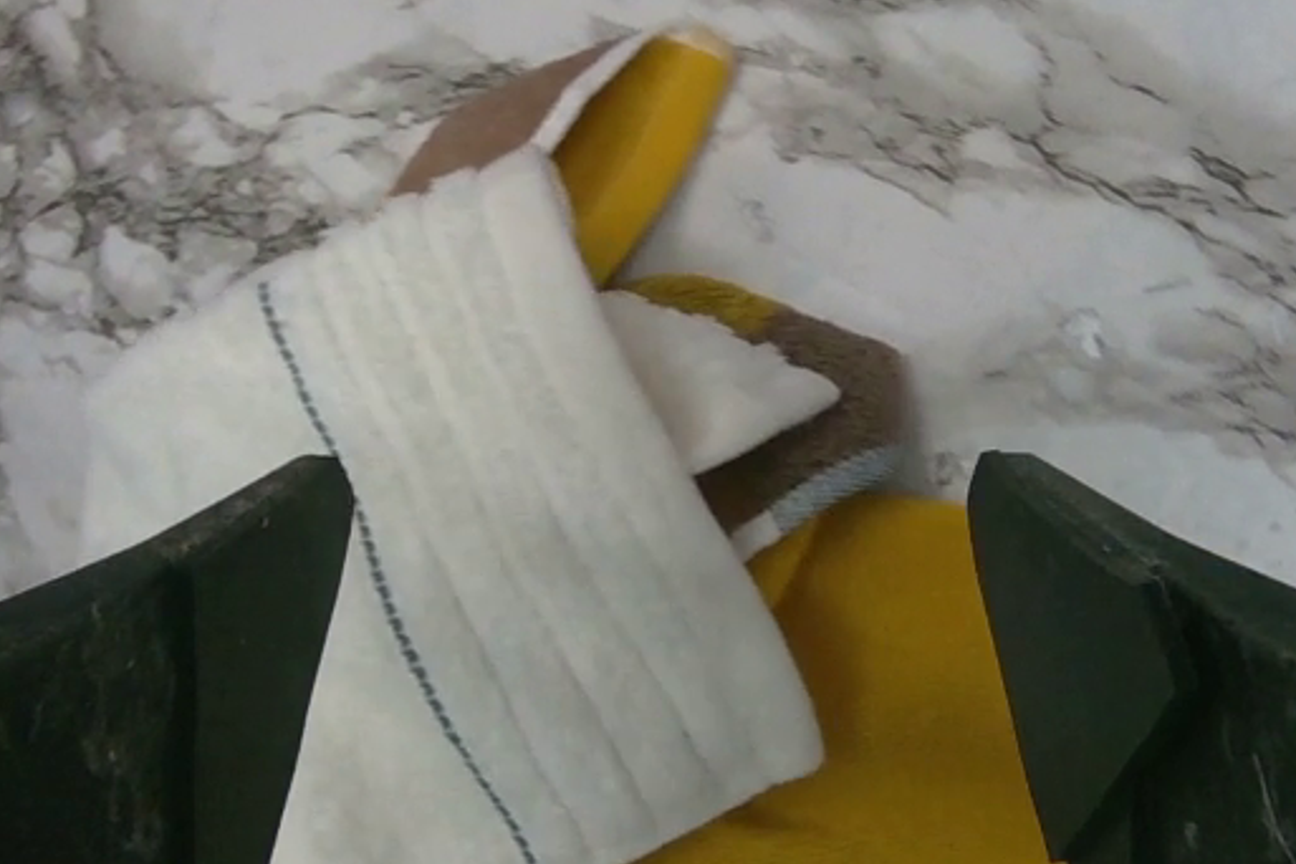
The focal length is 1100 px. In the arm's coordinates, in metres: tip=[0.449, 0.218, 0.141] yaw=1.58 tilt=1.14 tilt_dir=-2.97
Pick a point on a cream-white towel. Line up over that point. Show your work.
Cream-white towel: at (557, 711)
Spot straight below the gripper: (820, 518)
Gap right in the image ~ -0.051 m
Gap up in the image ~ -0.039 m
Image right, in the arm's axes = (cos(yaw), sin(yaw)) = (cos(1.58), sin(1.58)) = (-0.009, 1.000)
Image up, in the arm's axes = (-sin(yaw), cos(yaw)) = (-1.000, -0.009)
Move = gap right * image right + gap up * image up = -0.051 * (-0.009, 1.000) + (-0.039) * (-1.000, -0.009) = (0.039, -0.051) m
New position = tip + move = (0.449, 0.218) + (0.039, -0.051) = (0.488, 0.167) m
Length of the move = sqrt(0.039**2 + (-0.051)**2) = 0.064 m
Lined up before the move (within 0.02 m)? 0.064 >= 0.02, so no
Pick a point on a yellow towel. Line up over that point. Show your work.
Yellow towel: at (885, 850)
Spot straight below the gripper: (820, 518)
Gap right in the image ~ 0.005 m
Gap up in the image ~ -0.071 m
Image right, in the arm's axes = (cos(yaw), sin(yaw)) = (cos(1.58), sin(1.58)) = (-0.009, 1.000)
Image up, in the arm's axes = (-sin(yaw), cos(yaw)) = (-1.000, -0.009)
Move = gap right * image right + gap up * image up = 0.005 * (-0.009, 1.000) + (-0.071) * (-1.000, -0.009) = (0.071, 0.006) m
New position = tip + move = (0.449, 0.218) + (0.071, 0.006) = (0.520, 0.224) m
Length of the move = sqrt(0.071**2 + 0.006**2) = 0.071 m
Lined up before the move (within 0.02 m)? 0.071 >= 0.02, so no
